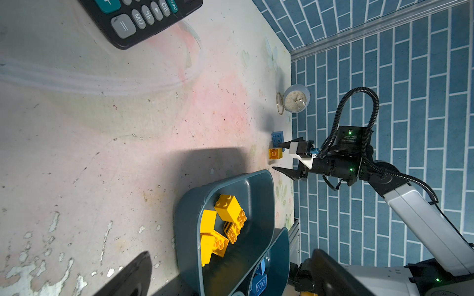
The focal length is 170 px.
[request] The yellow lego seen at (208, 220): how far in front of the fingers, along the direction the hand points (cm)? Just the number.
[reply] 13.3
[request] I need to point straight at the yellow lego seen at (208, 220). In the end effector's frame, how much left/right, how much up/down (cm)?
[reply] left: 3.4, down: 10.7
